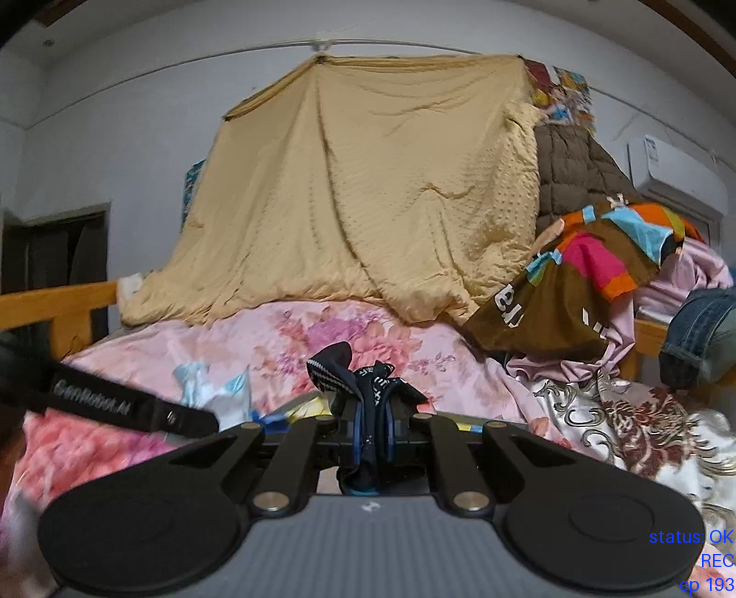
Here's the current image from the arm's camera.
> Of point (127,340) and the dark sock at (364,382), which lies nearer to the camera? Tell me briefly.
The dark sock at (364,382), I think.
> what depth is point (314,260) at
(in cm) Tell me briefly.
Point (314,260) sits about 89.0 centimeters away.
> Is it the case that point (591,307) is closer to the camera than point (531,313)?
yes
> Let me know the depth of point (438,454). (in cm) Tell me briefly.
About 7.4 centimeters from the camera.
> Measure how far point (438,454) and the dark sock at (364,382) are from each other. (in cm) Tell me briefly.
Estimated: 5.9 centimeters.
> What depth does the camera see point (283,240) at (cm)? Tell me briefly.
It's roughly 93.3 centimeters from the lens.
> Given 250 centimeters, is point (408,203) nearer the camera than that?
yes
